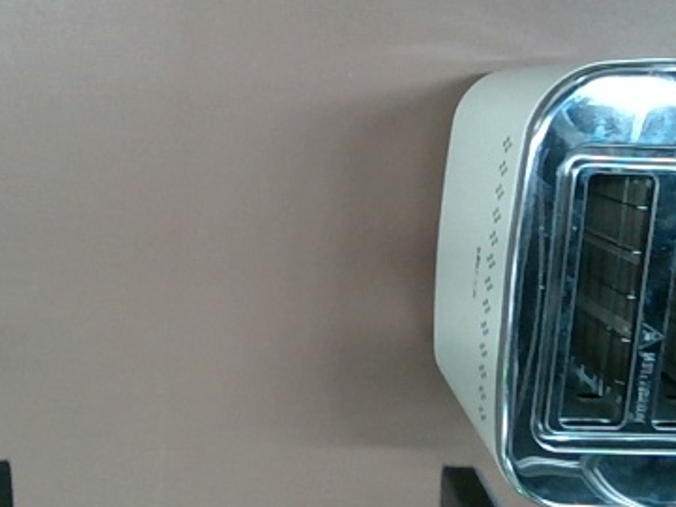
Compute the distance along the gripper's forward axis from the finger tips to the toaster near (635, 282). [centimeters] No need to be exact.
22
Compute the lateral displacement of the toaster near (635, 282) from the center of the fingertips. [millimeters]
right by 199
